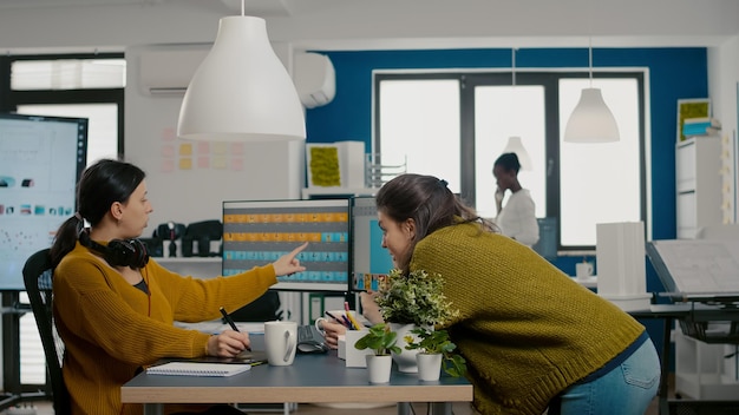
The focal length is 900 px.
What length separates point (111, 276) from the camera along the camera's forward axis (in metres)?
2.37

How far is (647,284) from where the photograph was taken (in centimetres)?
713

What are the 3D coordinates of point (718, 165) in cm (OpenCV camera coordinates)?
(248, -30, 637)

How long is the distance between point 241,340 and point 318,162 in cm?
414

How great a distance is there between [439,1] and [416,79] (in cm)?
164

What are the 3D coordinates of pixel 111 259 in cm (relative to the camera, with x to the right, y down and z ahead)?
(-70, 14, 242)

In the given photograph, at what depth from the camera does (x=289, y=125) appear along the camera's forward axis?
2684 mm

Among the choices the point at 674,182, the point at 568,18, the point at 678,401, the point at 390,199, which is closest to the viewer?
the point at 390,199

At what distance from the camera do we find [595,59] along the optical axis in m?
7.26

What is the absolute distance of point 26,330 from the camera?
6.42 meters

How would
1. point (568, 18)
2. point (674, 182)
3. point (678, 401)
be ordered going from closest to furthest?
point (678, 401)
point (568, 18)
point (674, 182)

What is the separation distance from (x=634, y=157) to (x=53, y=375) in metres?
5.93

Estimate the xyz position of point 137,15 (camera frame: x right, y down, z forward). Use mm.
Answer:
(-1539, -1272, 5938)

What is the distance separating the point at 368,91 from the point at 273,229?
375cm

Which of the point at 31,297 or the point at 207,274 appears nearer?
the point at 31,297

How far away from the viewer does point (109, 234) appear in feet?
8.39

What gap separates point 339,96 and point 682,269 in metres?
3.73

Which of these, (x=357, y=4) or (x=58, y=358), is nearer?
(x=58, y=358)

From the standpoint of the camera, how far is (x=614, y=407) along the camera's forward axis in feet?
6.44

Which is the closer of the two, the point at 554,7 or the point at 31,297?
the point at 31,297

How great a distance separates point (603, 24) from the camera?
5.77m

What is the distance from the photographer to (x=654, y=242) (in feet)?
13.9

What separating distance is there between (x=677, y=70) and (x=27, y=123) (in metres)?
5.04
